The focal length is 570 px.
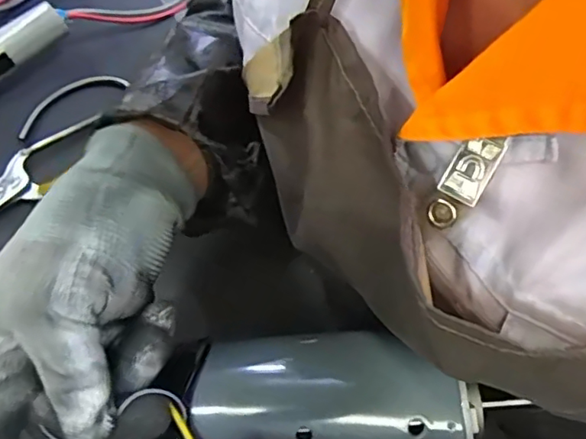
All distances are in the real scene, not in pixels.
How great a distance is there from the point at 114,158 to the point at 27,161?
0.201 m

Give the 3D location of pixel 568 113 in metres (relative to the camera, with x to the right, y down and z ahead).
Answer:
(0.070, -0.027, 0.138)

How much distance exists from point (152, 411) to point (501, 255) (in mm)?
155

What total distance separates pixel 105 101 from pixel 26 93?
0.064 metres

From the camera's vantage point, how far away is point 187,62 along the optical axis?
1.016 ft

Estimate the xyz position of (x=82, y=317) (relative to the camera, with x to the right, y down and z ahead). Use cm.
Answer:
(-8.0, 3.7, 22.5)

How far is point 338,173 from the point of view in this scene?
0.211 m

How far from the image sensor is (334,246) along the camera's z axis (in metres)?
0.234

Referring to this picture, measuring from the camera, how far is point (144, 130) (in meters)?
0.269

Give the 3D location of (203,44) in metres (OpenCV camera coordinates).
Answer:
(-0.050, -0.101, 0.324)

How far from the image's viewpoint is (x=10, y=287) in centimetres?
22.3

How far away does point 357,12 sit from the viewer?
0.671ft

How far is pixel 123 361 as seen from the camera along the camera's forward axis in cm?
24.8

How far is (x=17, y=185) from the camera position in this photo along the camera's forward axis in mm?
415

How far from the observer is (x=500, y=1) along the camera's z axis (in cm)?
16.6

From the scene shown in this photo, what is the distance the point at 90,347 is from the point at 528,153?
0.178 metres

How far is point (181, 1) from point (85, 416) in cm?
38.7
